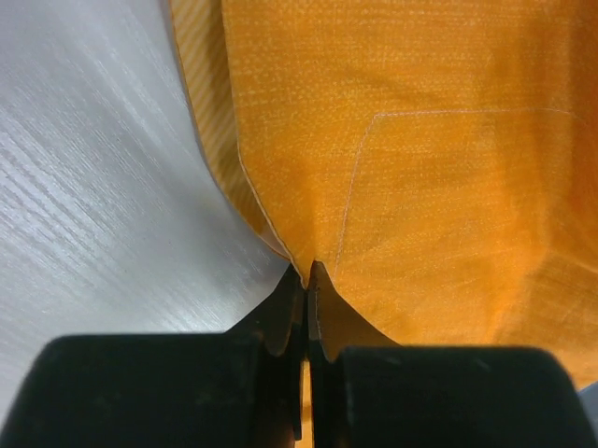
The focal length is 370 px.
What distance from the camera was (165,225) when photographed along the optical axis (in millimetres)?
111

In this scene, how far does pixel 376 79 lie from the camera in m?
0.118

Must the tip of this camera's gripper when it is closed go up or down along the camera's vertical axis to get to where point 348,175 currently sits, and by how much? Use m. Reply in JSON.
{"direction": "up", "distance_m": 0.037}

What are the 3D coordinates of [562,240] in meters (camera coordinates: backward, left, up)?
(-0.194, -0.139, -0.008)

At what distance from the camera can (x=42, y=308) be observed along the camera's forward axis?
11.2 centimetres

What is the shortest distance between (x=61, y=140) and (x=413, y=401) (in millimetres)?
98

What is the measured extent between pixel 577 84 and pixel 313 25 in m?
0.120

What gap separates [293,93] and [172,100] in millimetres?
35

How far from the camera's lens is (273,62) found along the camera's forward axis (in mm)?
102

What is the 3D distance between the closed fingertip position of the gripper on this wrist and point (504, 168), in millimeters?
97

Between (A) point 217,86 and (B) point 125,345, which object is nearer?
(B) point 125,345

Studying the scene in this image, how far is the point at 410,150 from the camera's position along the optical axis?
136mm

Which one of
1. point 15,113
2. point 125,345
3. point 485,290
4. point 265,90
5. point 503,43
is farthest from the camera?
point 485,290

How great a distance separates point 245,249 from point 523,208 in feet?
0.451

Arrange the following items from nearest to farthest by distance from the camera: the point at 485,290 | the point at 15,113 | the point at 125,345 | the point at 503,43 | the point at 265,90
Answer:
the point at 125,345, the point at 15,113, the point at 265,90, the point at 503,43, the point at 485,290

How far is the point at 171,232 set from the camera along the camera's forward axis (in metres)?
0.114

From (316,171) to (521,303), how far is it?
0.555 feet

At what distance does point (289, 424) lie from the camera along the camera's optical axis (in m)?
0.068

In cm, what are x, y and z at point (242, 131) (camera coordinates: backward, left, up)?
(-10.7, 1.8, 2.7)

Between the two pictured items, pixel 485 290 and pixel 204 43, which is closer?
pixel 204 43

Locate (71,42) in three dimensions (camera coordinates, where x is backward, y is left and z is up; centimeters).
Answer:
(-8.0, 5.2, 4.0)

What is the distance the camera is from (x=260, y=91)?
104mm

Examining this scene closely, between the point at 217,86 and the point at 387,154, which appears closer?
the point at 217,86

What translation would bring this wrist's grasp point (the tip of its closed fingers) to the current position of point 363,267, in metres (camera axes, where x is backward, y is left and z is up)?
(-0.004, -0.024, 0.001)

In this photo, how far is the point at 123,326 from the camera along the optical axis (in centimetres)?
12.6

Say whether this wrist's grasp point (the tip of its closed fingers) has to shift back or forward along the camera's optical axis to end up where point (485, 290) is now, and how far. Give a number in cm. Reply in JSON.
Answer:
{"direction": "forward", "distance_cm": 4.7}

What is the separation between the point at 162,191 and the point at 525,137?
14.8 centimetres
